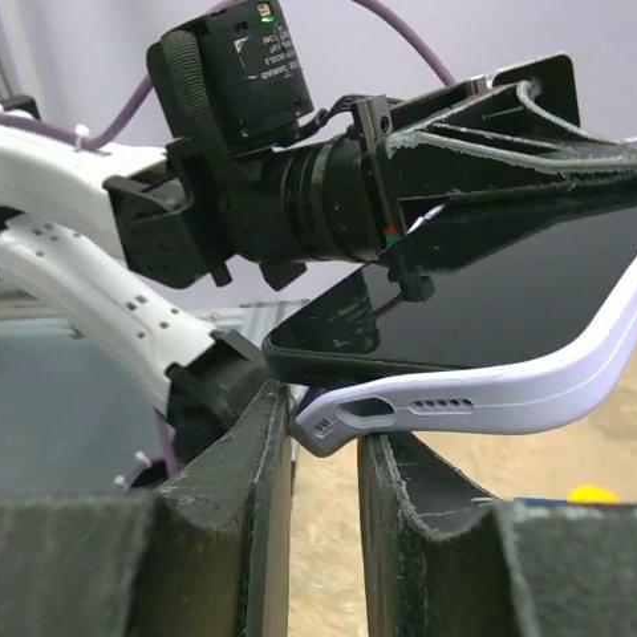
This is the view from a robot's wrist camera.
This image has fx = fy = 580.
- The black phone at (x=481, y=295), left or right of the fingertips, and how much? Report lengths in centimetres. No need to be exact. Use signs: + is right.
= +3
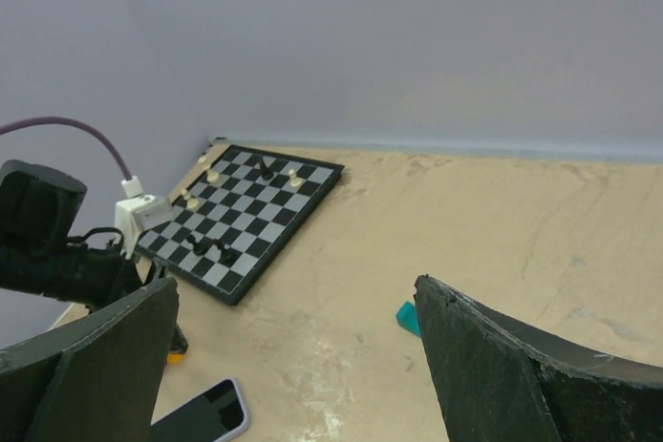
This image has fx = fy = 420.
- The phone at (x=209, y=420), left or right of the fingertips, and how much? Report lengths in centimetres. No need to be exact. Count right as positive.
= -11
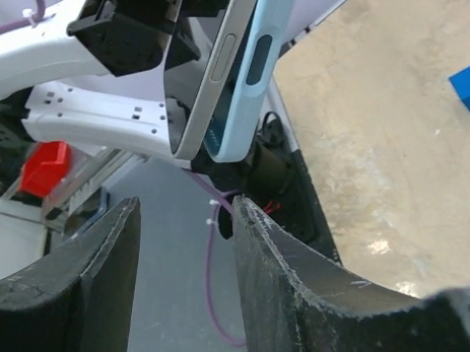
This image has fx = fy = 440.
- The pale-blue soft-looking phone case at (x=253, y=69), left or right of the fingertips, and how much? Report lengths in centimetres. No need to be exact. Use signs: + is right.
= +2
